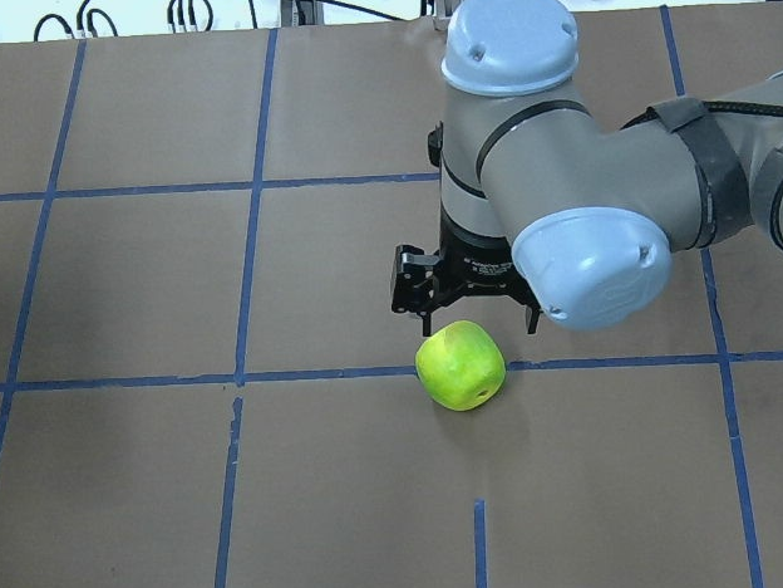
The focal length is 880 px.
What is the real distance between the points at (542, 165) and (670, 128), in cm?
7.3
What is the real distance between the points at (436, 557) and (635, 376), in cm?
26.6
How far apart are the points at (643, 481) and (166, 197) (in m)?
0.613
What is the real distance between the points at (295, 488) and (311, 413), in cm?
7.7
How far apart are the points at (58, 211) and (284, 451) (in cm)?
40.6
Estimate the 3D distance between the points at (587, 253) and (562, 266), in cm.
1.5
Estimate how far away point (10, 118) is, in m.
1.055
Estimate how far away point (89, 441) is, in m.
0.875
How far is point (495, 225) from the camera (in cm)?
59.3
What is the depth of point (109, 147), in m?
1.035
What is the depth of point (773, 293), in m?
0.901
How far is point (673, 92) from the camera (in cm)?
101.2
